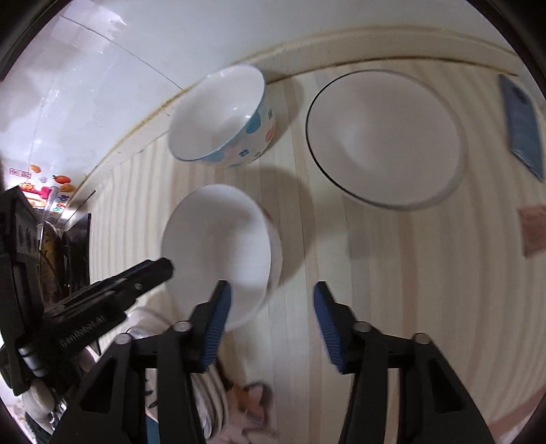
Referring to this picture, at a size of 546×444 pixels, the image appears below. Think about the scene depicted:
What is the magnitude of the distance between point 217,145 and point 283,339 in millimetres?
208

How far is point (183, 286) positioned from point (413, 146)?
23.1 centimetres

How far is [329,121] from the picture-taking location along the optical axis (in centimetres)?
16.1

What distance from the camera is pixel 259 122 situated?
0.479ft

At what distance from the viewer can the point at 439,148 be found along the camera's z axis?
12.6 cm

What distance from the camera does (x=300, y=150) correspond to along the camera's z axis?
176 mm

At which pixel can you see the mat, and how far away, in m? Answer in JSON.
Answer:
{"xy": [253, 396], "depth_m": 0.169}

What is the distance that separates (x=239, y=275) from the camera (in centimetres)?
18.1

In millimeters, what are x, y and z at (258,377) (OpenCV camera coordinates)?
(-12, 144, 169)

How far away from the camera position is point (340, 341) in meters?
0.07

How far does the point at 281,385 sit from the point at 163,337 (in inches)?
5.93

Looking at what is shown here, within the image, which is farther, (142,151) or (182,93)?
(142,151)

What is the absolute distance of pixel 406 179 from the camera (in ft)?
0.45

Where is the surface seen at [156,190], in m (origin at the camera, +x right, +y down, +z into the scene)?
(-0.160, -0.056, 0.256)

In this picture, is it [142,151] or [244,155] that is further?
[142,151]

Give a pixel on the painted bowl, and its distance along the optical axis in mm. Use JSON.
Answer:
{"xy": [222, 116], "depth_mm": 213}

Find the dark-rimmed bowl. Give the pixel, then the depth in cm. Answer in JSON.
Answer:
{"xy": [384, 137], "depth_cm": 14.7}

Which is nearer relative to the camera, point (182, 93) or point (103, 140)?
point (182, 93)

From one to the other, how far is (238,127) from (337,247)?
161 mm

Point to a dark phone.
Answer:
[522,126]

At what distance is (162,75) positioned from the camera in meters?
0.17
